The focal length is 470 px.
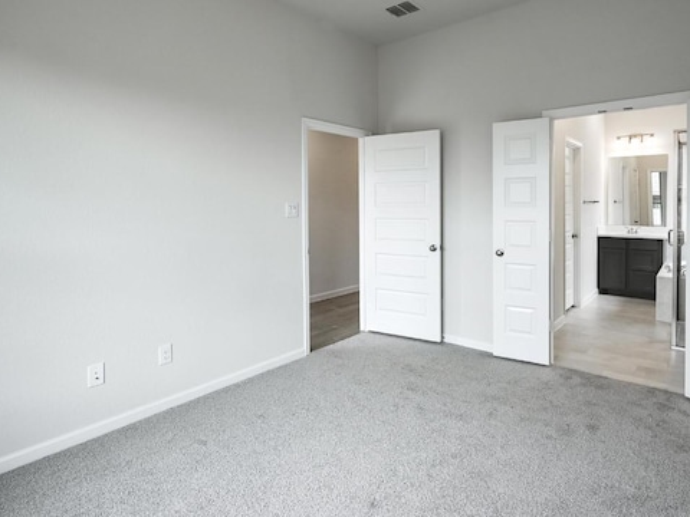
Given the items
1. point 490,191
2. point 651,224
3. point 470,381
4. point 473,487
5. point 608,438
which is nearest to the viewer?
point 473,487

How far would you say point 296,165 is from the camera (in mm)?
4016

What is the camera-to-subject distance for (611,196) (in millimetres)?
6548

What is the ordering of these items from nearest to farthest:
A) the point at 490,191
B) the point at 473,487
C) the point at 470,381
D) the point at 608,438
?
the point at 473,487, the point at 608,438, the point at 470,381, the point at 490,191

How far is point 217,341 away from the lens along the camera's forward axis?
11.4ft

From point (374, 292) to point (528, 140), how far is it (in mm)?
2101

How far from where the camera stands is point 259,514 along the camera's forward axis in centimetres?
203

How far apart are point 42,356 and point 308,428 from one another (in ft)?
4.82

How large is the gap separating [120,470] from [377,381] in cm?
174

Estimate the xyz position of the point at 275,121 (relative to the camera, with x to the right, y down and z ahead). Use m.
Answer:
(-0.55, -1.10, 3.80)

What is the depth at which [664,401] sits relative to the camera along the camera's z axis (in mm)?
2943

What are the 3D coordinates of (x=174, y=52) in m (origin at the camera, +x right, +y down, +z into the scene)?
(-1.09, -1.33, 3.13)

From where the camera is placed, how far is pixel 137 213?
2969 millimetres

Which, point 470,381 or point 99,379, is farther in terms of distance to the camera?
point 470,381

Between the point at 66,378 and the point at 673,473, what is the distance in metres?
3.18

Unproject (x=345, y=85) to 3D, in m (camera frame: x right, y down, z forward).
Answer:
(0.02, -1.65, 4.48)

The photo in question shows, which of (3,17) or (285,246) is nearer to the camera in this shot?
(3,17)

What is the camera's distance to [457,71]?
13.9ft

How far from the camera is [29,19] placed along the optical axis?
8.19ft

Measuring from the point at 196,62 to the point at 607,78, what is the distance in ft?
9.72

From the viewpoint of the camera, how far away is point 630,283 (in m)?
6.20

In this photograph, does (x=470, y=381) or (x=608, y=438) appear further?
(x=470, y=381)

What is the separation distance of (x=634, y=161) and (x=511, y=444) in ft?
18.1
